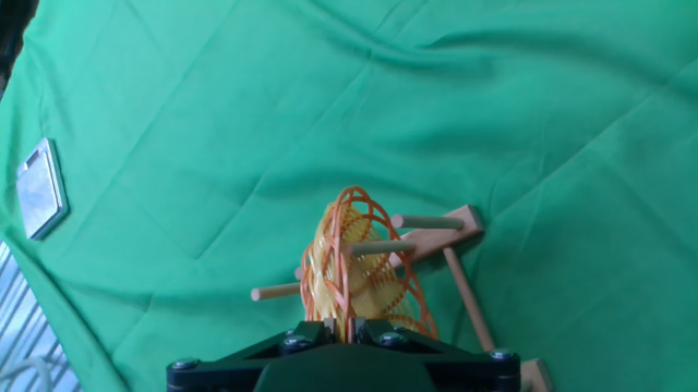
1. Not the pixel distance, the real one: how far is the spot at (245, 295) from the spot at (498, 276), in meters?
0.26 meters
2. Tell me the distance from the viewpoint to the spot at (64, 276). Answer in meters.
The spot at (64, 276) sits about 0.70 meters away.
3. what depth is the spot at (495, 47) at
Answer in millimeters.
Its depth is about 371 millimeters.
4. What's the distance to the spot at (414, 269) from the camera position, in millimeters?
About 399 millimeters from the camera.
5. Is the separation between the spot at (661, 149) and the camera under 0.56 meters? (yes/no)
yes
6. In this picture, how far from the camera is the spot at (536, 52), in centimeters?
Roughly 35 centimeters from the viewpoint.
